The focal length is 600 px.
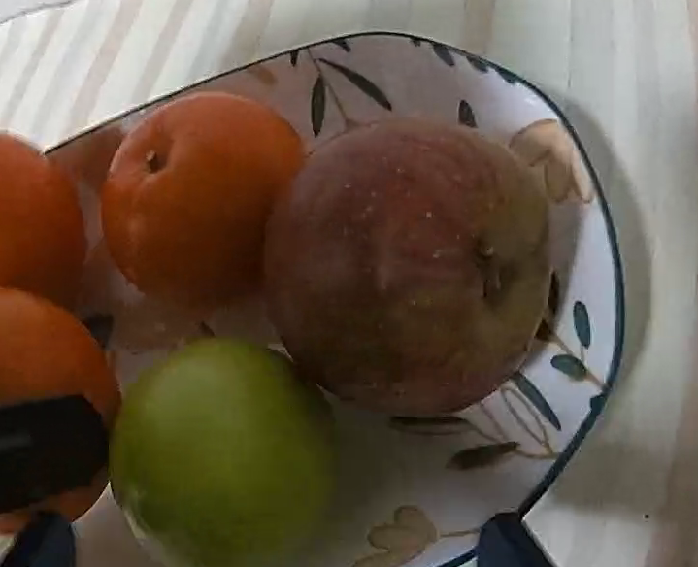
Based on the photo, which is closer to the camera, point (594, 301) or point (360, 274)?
point (360, 274)

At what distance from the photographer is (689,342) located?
0.144 meters

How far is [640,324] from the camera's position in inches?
5.93

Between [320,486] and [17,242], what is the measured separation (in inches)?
4.42

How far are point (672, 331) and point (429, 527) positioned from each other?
84 mm

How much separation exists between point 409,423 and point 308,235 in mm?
63

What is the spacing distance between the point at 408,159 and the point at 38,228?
4.50 inches

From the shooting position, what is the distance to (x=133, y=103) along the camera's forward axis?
24.4cm

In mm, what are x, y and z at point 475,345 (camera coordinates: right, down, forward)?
(24, 11, 110)

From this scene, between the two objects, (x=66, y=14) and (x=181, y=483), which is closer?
(x=181, y=483)

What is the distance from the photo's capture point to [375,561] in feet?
0.419

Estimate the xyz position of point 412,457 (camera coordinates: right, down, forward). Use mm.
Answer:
(17, 44, 148)

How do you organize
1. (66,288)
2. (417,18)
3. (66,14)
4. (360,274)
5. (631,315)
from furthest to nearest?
(66,14) → (417,18) → (66,288) → (631,315) → (360,274)

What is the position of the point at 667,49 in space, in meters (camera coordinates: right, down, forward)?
(0.109, -0.082, 0.173)

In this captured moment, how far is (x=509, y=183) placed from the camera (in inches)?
4.45

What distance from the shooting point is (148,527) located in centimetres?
11.1

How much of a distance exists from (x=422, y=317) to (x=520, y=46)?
13.1 cm

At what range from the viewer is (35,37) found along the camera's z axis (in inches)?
11.70

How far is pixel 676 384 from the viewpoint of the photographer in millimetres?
142

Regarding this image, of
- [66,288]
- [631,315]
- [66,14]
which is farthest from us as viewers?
[66,14]

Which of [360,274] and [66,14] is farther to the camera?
[66,14]

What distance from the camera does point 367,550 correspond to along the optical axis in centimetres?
13.1

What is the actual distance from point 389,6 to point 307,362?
15.6 cm
